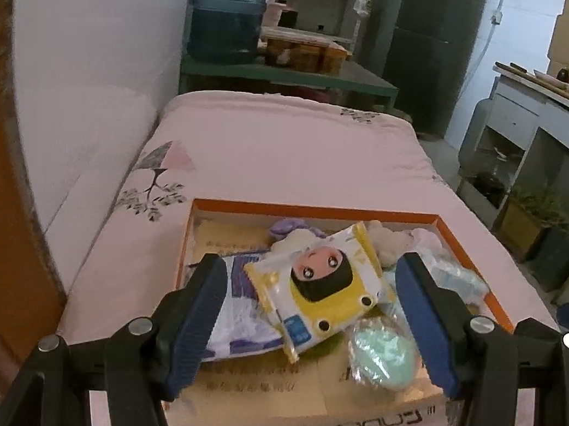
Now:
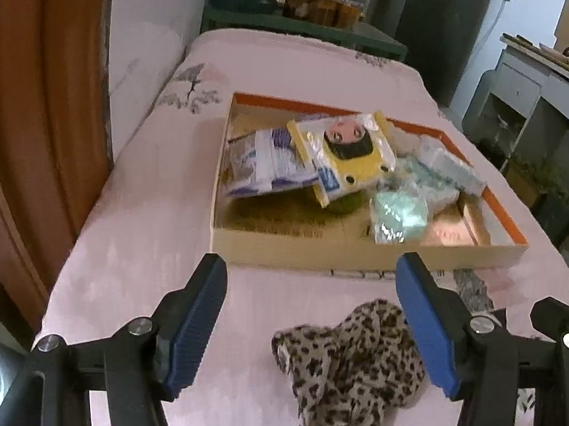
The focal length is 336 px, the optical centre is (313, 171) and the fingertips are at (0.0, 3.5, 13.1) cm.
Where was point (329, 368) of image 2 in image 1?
out of view
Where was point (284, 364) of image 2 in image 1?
out of view
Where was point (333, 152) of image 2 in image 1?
[303, 294]
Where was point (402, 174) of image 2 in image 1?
[389, 298]
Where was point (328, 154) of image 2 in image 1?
[296, 298]
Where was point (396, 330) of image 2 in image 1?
out of view
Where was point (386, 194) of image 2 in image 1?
[367, 332]
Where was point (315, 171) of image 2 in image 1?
[280, 325]
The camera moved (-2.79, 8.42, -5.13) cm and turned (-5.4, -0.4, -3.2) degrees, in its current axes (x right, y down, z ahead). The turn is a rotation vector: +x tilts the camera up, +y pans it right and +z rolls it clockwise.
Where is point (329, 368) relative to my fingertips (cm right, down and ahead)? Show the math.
Same point in image 1: out of view, so can't triangulate
Depth by eye ≈ 14.8 cm
Right of the camera ≈ 0.8 cm
Down from the camera ≈ 9.9 cm
Offset = (right, down, depth) − fingertips = (0.8, 9.9, 14.8) − (0.0, 3.5, 13.1) = (0.8, 6.4, 1.7) cm
Between the fingers? no
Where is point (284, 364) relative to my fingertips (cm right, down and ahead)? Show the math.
Same point in image 1: out of view, so can't triangulate
Depth by eye ≈ 15.5 cm
Right of the camera ≈ -1.5 cm
Down from the camera ≈ 10.1 cm
Offset = (right, down, depth) − fingertips = (-1.5, 10.1, 15.5) − (0.0, 3.5, 13.1) = (-1.5, 6.6, 2.4) cm
Between the fingers? no
